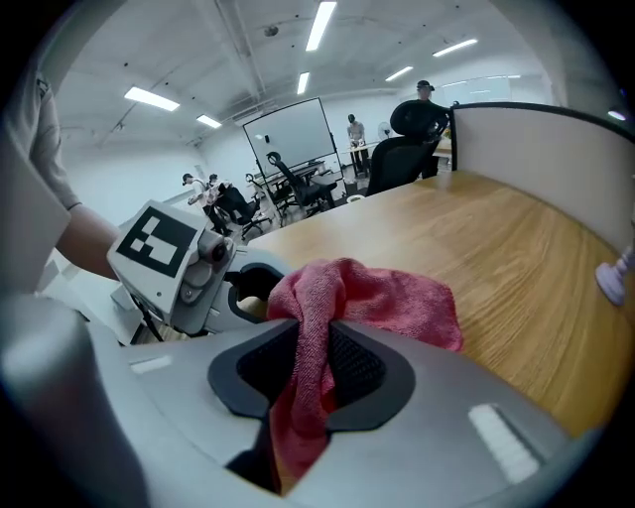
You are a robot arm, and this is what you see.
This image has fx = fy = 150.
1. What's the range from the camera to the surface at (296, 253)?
310 mm
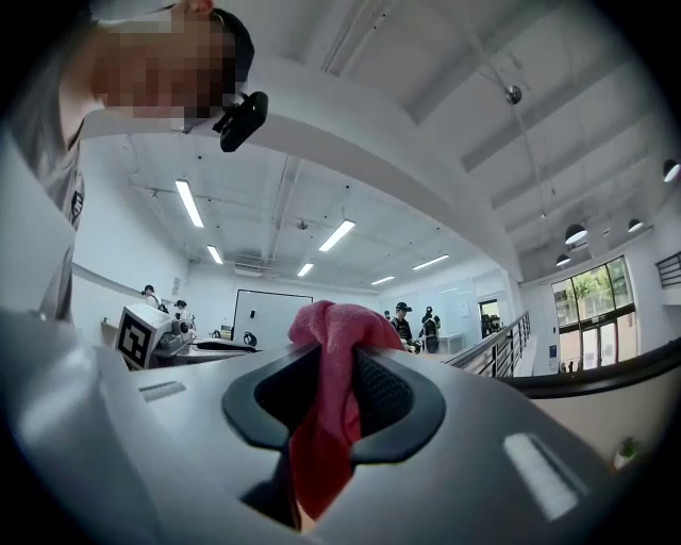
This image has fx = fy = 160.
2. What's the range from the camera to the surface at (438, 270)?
4934 mm
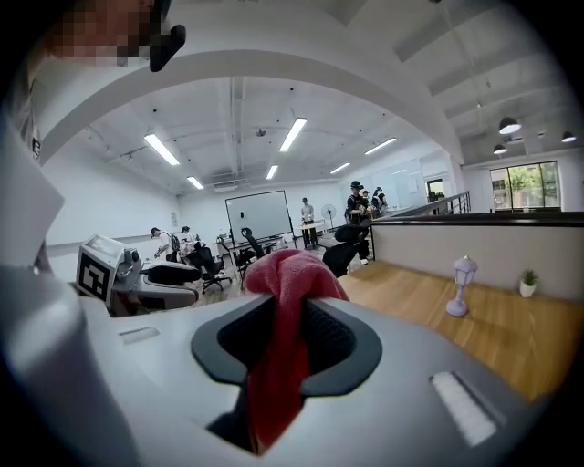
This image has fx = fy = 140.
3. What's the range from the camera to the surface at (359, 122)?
3210 mm
